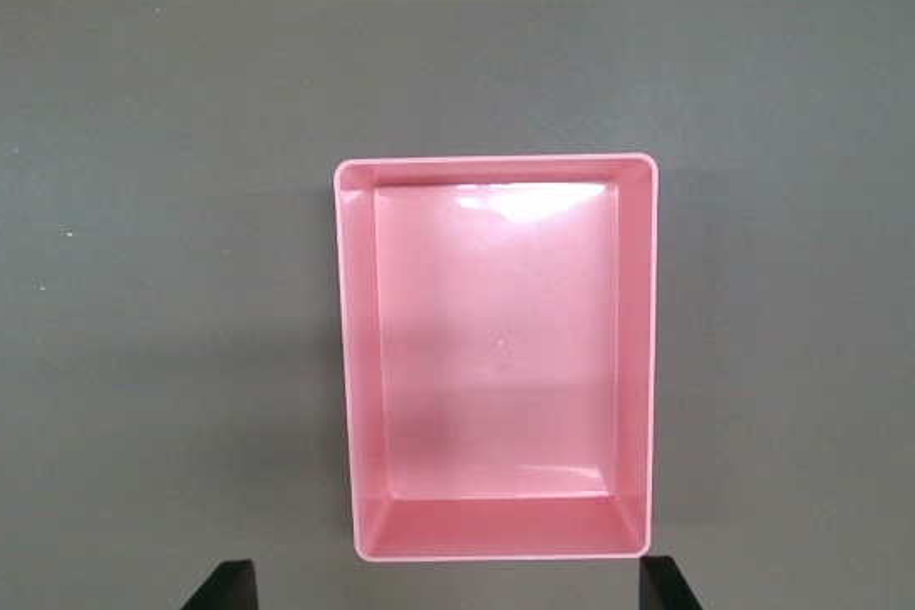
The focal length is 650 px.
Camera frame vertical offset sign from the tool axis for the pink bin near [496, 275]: up
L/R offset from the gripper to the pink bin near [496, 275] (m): 0.020 right
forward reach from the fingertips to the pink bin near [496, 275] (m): 0.439
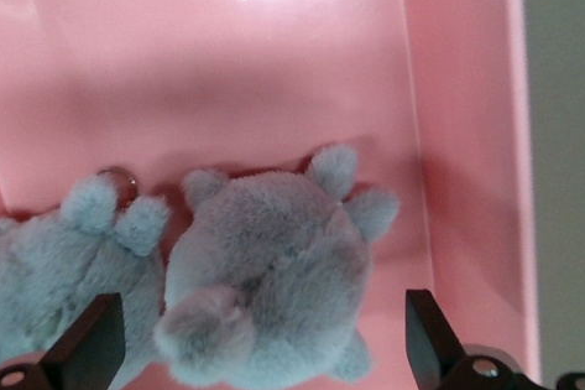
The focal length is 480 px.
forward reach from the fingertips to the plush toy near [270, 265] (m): 0.030
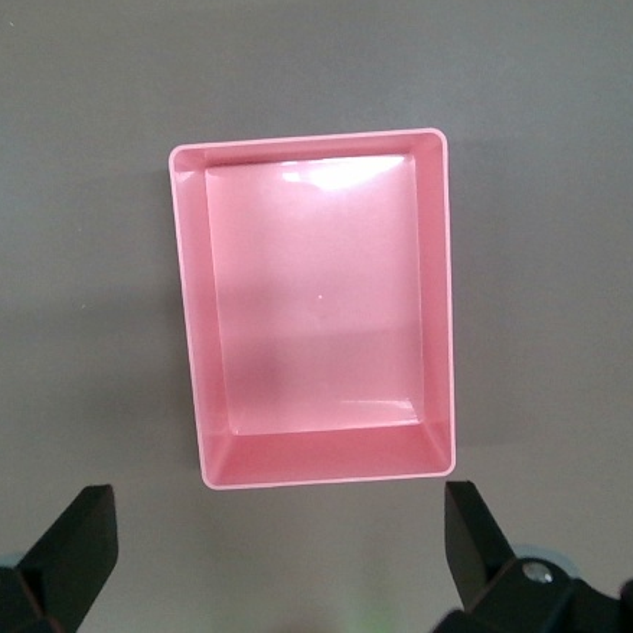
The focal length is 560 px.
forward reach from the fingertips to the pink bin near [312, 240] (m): 0.438
